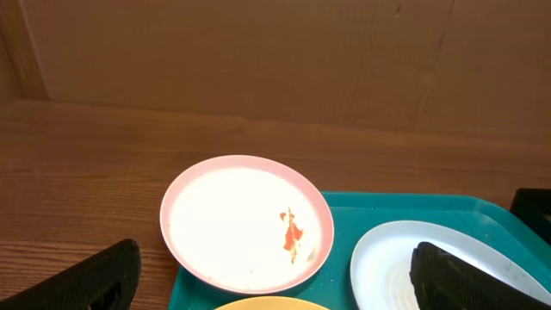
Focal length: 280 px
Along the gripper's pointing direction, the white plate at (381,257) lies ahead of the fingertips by 15 cm.
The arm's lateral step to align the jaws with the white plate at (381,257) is 11 cm to the right.
